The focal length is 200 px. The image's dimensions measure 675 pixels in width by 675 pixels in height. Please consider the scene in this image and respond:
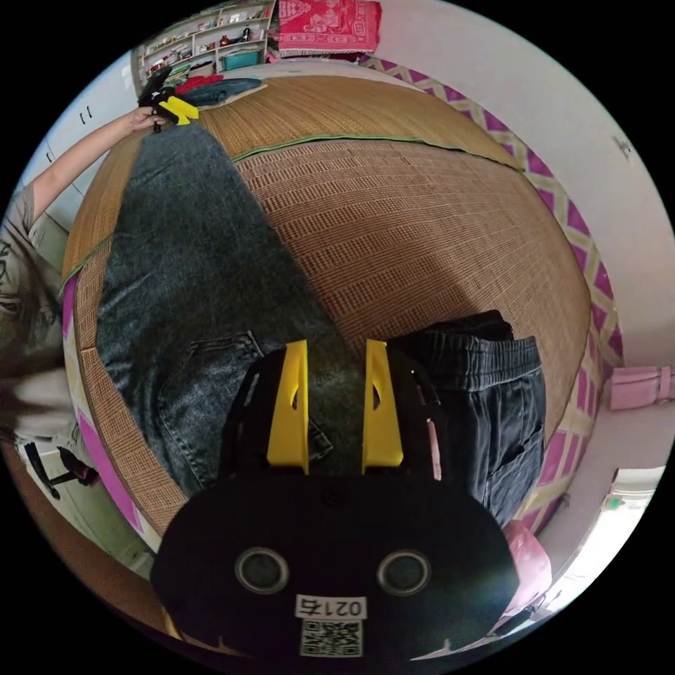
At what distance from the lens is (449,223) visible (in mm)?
325

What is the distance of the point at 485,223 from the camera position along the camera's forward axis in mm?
359

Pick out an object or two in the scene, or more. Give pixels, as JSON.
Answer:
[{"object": "grey jeans", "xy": [190, 267]}, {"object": "back pocket", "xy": [211, 380]}]

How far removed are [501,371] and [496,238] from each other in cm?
37.9

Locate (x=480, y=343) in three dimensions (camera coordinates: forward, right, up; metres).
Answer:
(0.178, 0.145, -0.001)

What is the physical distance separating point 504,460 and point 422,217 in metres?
0.42

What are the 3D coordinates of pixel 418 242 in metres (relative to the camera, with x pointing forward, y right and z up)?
(0.290, 0.126, 0.163)

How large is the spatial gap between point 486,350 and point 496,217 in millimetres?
480

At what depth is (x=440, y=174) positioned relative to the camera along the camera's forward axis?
35.8 centimetres

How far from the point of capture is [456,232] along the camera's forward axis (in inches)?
12.72

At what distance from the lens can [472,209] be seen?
35.7 cm

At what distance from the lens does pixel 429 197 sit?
1.079 ft

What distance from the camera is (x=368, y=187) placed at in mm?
297

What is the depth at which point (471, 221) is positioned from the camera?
344 millimetres
